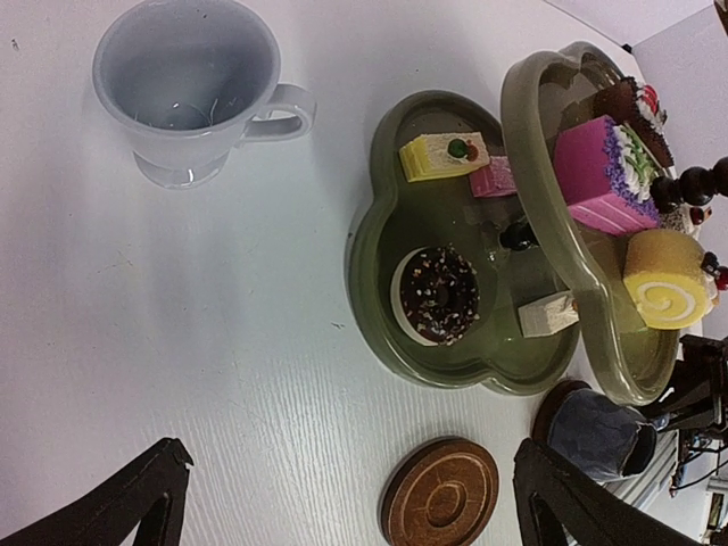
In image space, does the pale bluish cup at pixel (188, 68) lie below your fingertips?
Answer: no
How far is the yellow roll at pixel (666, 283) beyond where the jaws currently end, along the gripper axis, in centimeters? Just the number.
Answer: 8.2
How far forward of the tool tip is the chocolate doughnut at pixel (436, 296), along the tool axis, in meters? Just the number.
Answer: 0.158
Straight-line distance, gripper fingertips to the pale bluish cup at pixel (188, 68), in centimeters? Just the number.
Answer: 21.1
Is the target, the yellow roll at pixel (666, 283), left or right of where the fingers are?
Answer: right
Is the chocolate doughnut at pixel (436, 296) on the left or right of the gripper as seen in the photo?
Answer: right
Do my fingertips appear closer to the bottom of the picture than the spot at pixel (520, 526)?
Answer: no
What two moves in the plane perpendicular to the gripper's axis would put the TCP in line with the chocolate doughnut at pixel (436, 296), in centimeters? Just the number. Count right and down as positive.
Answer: (5.4, 3.7)
